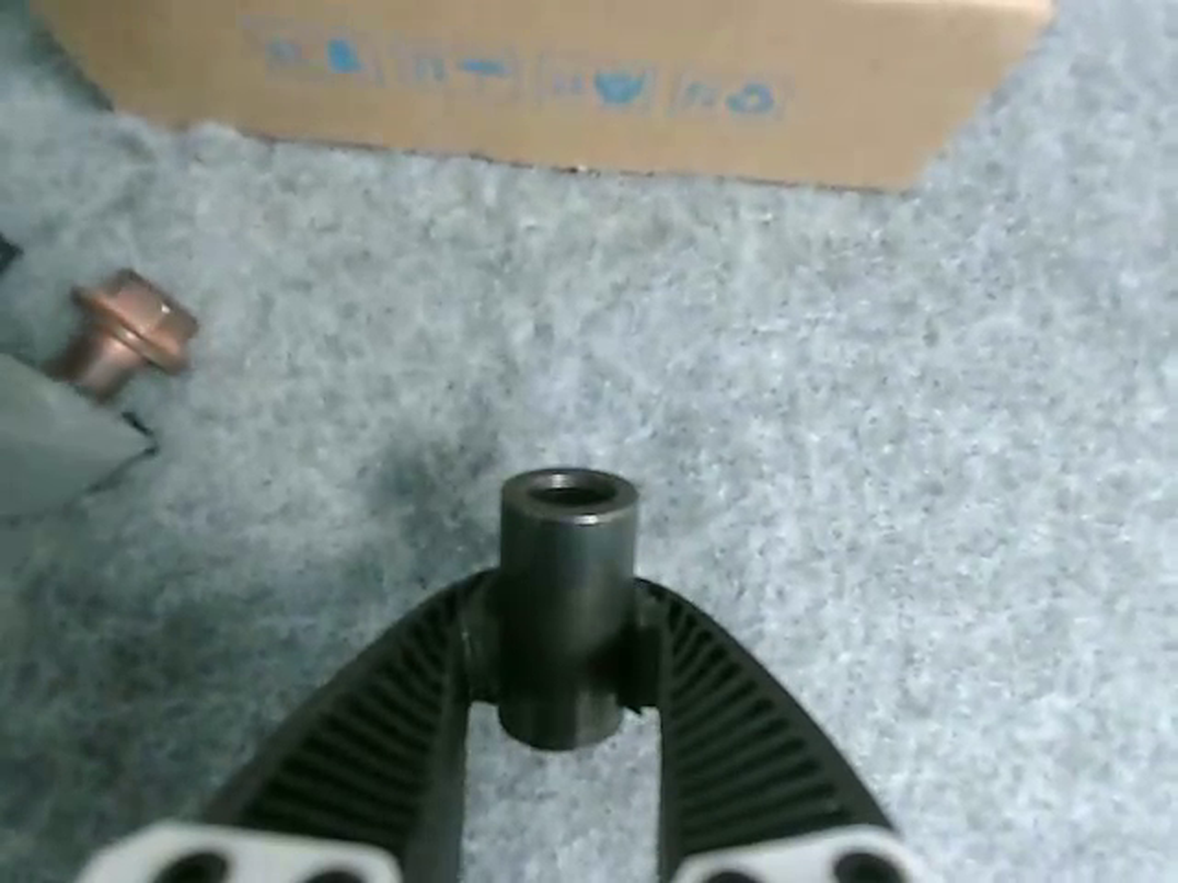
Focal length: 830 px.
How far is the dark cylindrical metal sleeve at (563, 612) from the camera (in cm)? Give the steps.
True span ~ 3.8 cm
Opposite edges: (559, 750), (568, 470)
Span in the image = sqrt((568 - 559)**2 + (750 - 470)**2) = 280 px
Depth = focal length * true span / span in the image = 830 * 3.8 / 280 = 11.3 cm
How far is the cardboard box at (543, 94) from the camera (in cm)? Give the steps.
True span ~ 15.0 cm
Opposite edges: (109, 94), (985, 94)
Span in the image = 985 - 109 = 876 px
Depth = focal length * true span / span in the image = 830 * 15.0 / 876 = 14.2 cm
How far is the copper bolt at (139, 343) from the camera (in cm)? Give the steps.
True span ~ 1.7 cm
Opposite edges: (87, 325), (187, 361)
Span in the image = sqrt((187 - 87)**2 + (361 - 325)**2) = 106 px
Depth = focal length * true span / span in the image = 830 * 1.7 / 106 = 13.3 cm
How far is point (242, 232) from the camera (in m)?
0.153
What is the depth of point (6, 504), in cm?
12.9
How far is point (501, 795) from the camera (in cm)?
13.5
